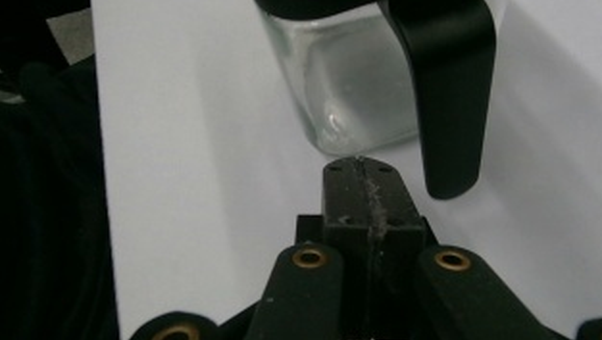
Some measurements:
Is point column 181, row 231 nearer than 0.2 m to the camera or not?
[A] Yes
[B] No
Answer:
A
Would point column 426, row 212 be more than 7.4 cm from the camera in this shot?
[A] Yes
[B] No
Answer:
A
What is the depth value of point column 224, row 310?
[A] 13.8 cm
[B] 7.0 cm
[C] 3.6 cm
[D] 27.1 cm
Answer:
A
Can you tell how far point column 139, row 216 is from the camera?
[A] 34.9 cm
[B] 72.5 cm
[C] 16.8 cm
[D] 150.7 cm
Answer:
C
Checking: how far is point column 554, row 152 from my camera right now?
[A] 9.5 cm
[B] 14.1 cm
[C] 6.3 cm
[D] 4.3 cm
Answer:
B
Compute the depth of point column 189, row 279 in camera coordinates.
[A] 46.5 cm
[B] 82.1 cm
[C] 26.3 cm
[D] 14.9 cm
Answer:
D
